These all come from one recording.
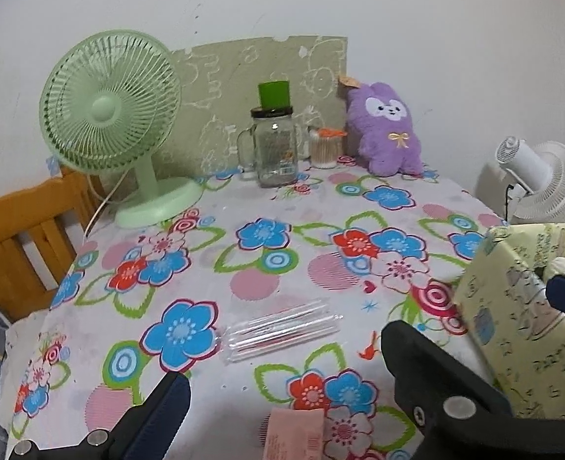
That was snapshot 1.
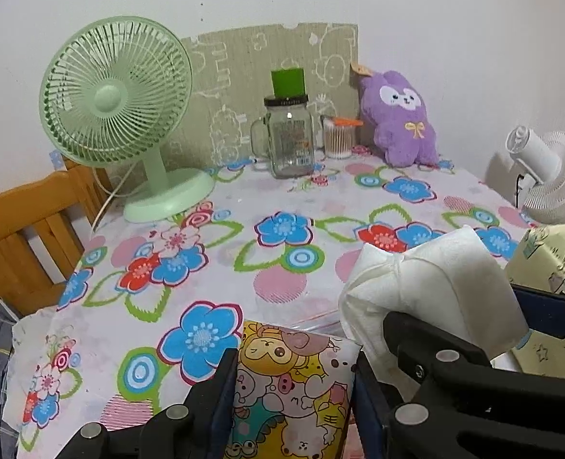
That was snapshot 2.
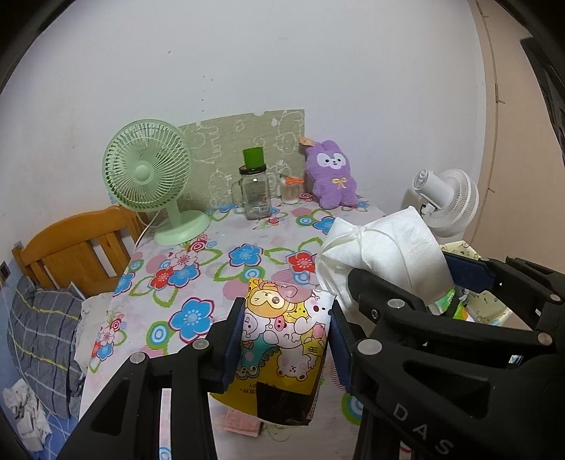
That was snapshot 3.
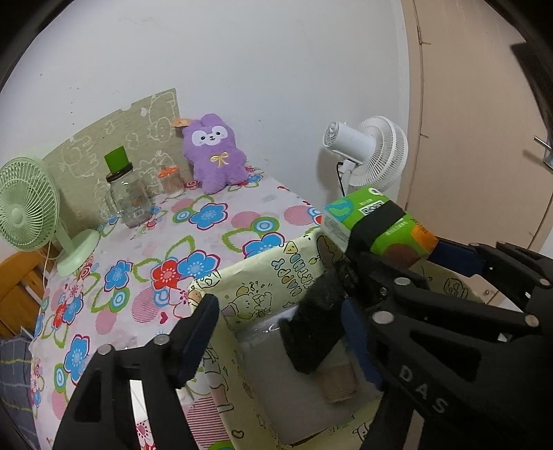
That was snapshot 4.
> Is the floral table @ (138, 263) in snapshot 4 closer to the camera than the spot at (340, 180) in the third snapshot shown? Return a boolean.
True
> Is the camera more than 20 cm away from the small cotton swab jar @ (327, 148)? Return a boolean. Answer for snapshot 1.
True
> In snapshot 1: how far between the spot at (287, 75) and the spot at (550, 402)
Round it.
65 cm
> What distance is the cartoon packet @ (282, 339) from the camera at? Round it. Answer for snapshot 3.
10 cm
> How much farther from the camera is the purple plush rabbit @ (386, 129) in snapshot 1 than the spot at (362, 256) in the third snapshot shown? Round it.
43 cm
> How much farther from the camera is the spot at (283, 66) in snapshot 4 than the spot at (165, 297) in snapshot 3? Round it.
13 cm
